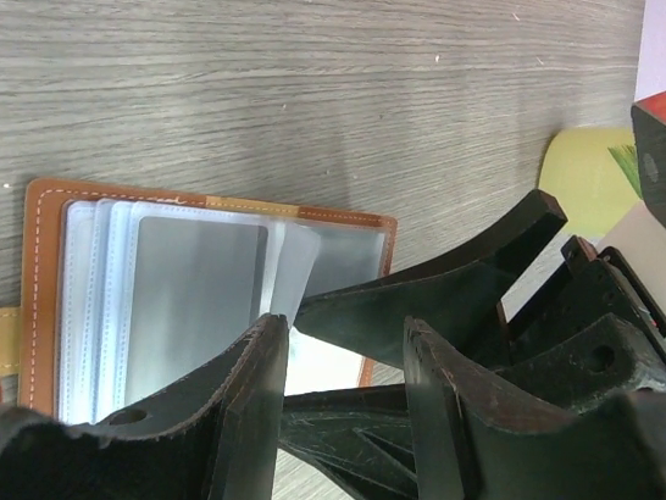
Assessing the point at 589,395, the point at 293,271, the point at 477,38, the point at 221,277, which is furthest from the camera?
the point at 477,38

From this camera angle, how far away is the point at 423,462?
0.10 meters

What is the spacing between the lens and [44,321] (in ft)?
0.50

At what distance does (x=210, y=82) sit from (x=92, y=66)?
4.1cm

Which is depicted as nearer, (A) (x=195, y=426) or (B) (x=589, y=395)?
(A) (x=195, y=426)

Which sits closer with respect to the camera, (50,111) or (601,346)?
(601,346)

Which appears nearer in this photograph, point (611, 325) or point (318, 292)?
point (611, 325)

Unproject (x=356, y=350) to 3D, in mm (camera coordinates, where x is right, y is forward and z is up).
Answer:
(11, 219, -46)

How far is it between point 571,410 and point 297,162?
0.15 meters

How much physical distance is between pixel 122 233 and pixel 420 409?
113 mm

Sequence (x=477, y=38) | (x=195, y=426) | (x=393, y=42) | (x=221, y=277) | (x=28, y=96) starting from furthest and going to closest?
(x=477, y=38), (x=393, y=42), (x=221, y=277), (x=28, y=96), (x=195, y=426)

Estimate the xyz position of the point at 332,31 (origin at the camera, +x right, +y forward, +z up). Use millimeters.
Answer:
(0, 217, 98)

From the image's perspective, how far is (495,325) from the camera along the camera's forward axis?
196mm

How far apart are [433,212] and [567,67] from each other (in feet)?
0.67

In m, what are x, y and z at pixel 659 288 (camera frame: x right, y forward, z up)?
(0.104, 0.146, -0.012)

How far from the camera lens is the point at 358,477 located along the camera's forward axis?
0.16 metres

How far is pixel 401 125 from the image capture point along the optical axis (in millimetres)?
259

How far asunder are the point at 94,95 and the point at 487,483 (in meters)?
0.16

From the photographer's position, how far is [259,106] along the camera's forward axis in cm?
19.8

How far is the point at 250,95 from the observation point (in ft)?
0.64

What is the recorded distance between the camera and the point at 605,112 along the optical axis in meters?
0.46

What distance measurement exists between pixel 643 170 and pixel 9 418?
0.585 feet

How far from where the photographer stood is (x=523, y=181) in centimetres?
36.4
